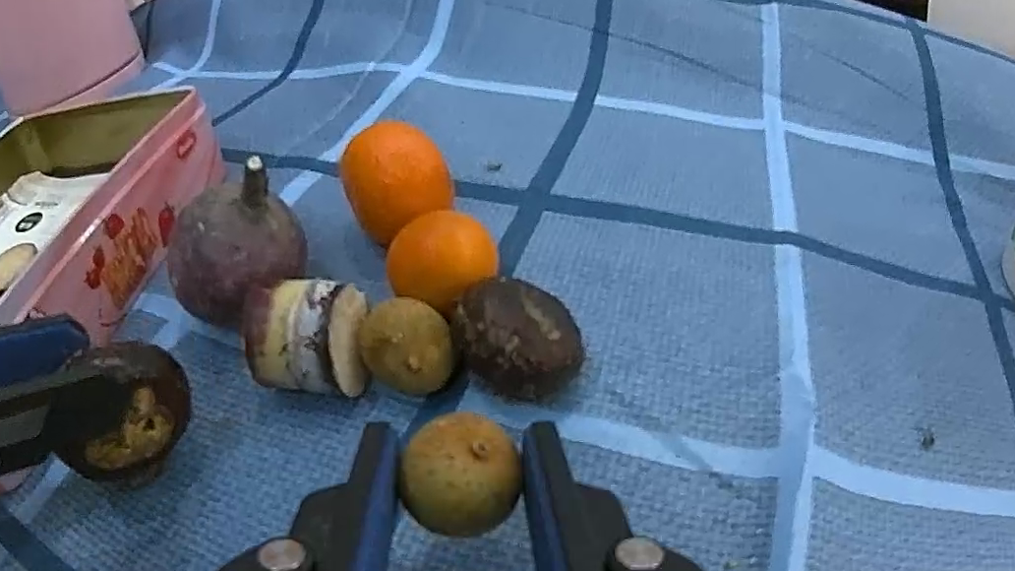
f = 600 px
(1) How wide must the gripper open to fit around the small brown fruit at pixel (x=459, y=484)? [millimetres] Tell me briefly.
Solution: The small brown fruit at pixel (x=459, y=484) measures 24 millimetres across.
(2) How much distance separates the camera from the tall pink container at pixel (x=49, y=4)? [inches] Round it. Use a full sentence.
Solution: The camera is separated from the tall pink container at pixel (x=49, y=4) by 14 inches.
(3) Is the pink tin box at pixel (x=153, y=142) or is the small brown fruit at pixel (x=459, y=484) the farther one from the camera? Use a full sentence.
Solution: In this photo, of the pink tin box at pixel (x=153, y=142) and the small brown fruit at pixel (x=459, y=484), the more distant one is the pink tin box.
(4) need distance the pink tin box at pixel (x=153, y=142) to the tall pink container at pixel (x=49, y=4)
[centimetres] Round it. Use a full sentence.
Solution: Measured point to point, the pink tin box at pixel (x=153, y=142) and the tall pink container at pixel (x=49, y=4) are 28 centimetres apart.
